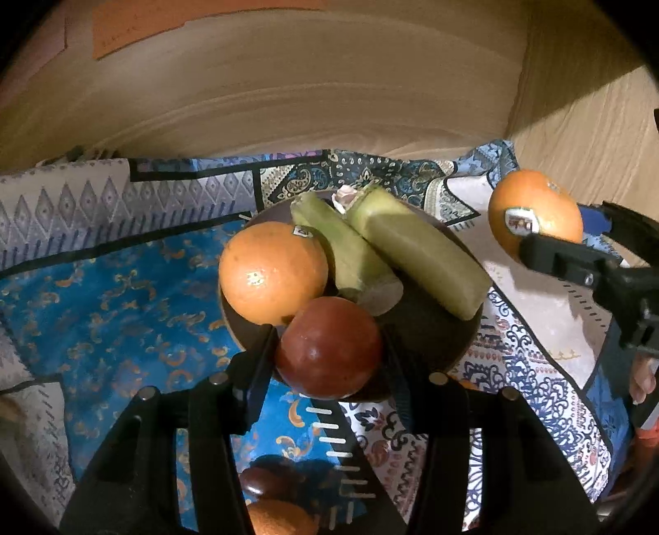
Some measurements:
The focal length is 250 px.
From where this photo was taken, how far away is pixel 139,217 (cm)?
14.5

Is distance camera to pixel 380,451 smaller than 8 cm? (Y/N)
N.

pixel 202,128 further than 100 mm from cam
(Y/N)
Y.

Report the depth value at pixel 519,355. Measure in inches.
5.8

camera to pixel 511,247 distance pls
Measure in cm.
10.2

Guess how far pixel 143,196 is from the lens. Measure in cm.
14.6

